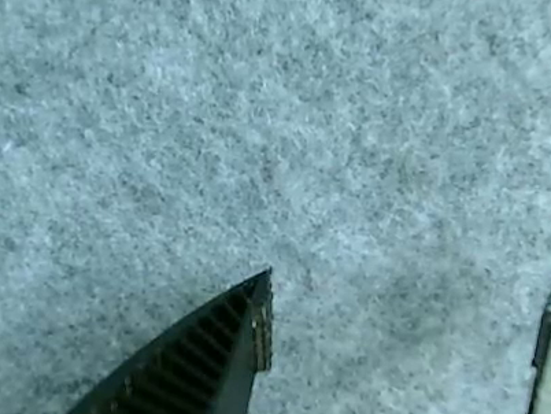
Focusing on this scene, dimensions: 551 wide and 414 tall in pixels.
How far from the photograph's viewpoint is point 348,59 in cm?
11.9

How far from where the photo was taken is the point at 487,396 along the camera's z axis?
139mm

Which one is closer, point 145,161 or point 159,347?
point 159,347

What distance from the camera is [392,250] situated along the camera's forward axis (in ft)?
0.42

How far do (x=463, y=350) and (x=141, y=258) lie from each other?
0.238ft

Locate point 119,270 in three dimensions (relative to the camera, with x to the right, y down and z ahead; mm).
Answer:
(-32, 13, 131)

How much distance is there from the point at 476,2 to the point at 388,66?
20 millimetres

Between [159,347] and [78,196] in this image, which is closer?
[159,347]

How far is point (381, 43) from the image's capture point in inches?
4.66

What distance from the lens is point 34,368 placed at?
13.7 centimetres

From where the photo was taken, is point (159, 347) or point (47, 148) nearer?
point (159, 347)

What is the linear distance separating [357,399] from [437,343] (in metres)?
0.02

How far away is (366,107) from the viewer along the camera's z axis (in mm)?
122

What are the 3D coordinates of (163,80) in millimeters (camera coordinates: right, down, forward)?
(-21, -24, 121)

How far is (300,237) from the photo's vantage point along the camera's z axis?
0.422 feet

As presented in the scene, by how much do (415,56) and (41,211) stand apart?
81 millimetres

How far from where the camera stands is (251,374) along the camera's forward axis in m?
0.12

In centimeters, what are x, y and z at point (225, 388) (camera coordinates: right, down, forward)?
(-0.8, 2.9, 9.8)

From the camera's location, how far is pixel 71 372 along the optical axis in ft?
0.45

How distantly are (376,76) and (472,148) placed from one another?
0.081ft

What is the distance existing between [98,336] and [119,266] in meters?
0.02
